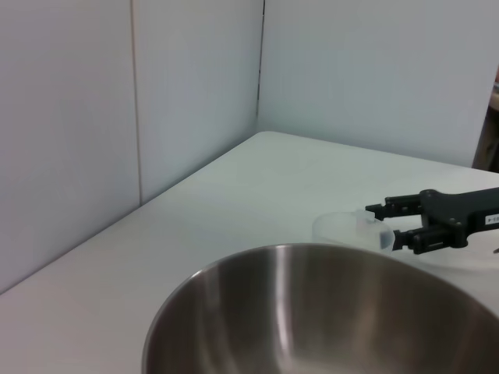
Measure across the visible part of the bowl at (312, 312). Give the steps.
Physical size ~ 21.0 cm
Opposite edges: (161, 308), (487, 308)
Size in the image = 487 - 161 = 326 px
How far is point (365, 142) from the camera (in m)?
0.857
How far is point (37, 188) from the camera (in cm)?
45.2
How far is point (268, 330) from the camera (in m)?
0.364
